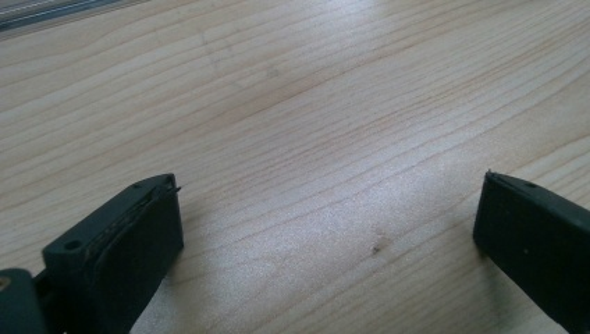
Is the gap between the camera and pixel 39,210 smaller than 20 centimetres? Answer yes or no.
Yes
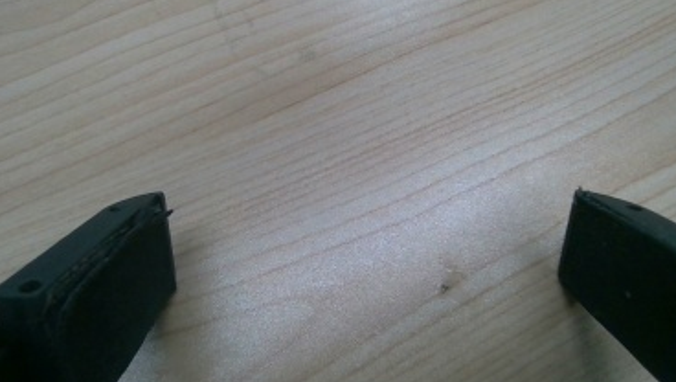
Is the gap between the camera and pixel 281,232 smaller than 4.3 centimetres? Answer yes or no.
No
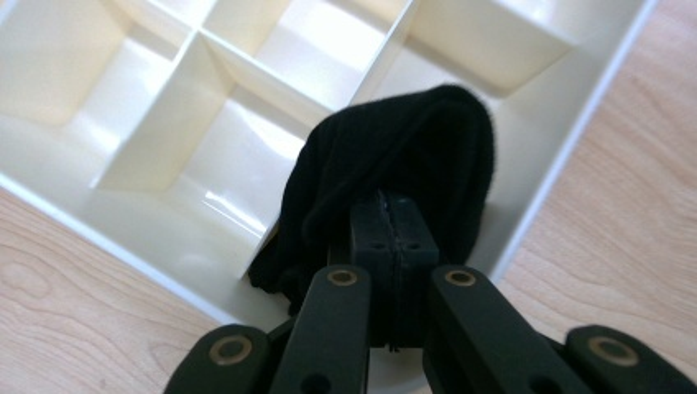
Is the gap between the camera and pixel 232,330 smaller than 4 centimetres? Answer yes or no.
No
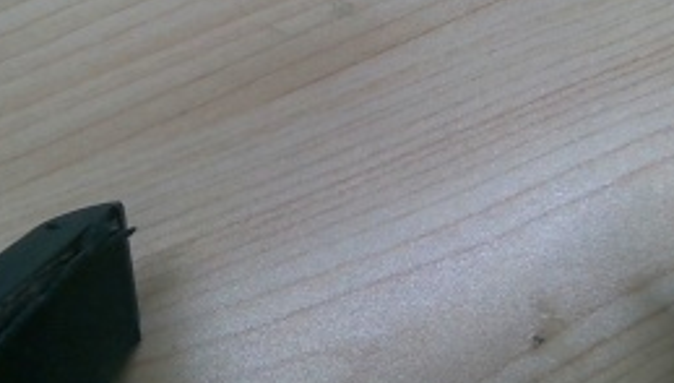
Is the gap between the camera and pixel 618,56 smaller than 7 centimetres? Answer yes or no.
No
